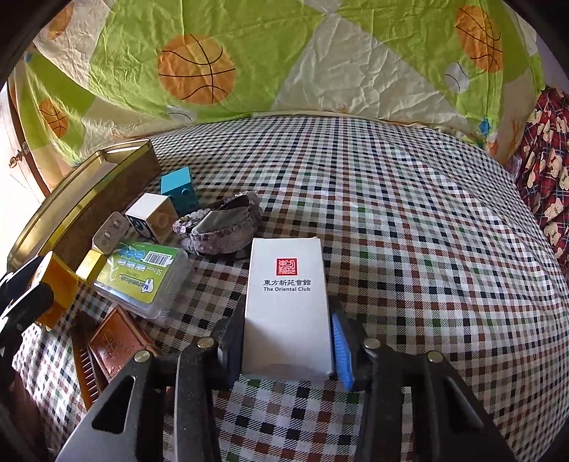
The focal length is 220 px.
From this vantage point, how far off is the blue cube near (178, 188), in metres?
about 0.175 m
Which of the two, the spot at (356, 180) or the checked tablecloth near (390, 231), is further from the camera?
the spot at (356, 180)
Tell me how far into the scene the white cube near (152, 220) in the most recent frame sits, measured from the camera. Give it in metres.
about 0.156 m
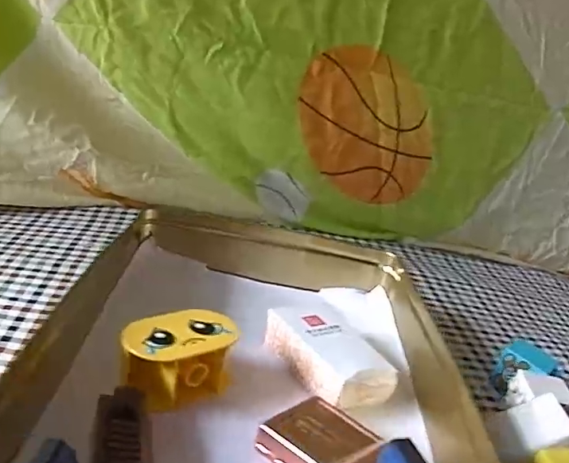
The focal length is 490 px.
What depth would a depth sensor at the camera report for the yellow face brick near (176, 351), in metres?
about 0.216 m
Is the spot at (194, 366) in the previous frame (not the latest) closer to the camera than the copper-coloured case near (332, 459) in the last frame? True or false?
true
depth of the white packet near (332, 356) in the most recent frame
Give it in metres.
about 0.251 m
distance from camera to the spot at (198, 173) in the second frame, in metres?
about 0.486 m
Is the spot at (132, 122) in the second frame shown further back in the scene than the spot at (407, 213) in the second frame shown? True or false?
false
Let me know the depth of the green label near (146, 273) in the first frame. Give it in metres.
about 0.120 m
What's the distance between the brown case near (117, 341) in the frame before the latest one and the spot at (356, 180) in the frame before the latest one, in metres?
about 0.249 m
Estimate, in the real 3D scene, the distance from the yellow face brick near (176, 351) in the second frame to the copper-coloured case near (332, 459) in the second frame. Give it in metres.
about 0.087 m
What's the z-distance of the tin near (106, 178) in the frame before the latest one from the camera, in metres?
about 0.180 m
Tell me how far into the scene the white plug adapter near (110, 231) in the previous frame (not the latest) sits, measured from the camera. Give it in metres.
about 0.136 m
